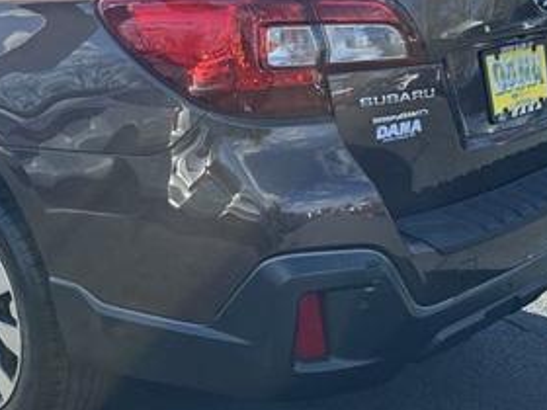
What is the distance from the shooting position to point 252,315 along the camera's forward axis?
2.01 m

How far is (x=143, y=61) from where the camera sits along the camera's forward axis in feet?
6.65

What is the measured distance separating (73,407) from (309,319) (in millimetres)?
820

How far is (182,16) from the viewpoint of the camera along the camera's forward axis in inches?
78.5

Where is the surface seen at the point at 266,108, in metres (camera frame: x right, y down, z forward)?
(-0.02, -0.21, 1.99)

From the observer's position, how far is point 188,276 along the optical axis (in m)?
2.06

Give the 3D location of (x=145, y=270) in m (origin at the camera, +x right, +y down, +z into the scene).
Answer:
(-0.30, 0.15, 2.11)

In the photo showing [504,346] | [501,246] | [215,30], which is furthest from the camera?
[504,346]

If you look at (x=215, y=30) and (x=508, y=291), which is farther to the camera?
(x=508, y=291)

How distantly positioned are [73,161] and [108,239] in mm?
205

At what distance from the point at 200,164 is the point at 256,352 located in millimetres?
427

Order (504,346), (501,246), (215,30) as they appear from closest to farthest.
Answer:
(215,30)
(501,246)
(504,346)

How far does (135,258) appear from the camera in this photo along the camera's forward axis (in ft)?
6.94

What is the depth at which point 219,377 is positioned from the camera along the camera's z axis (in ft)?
6.99

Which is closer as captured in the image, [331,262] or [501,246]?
[331,262]

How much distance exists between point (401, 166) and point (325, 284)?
0.38m

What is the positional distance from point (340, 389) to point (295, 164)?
1.75 ft

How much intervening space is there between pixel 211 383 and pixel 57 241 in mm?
506

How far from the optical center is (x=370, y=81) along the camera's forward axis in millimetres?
2105

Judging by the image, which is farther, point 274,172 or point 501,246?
point 501,246

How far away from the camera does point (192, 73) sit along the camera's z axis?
199 cm

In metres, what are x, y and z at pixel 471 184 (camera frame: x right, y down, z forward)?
(0.50, -0.06, 2.44)

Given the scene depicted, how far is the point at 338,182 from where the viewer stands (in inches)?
79.9
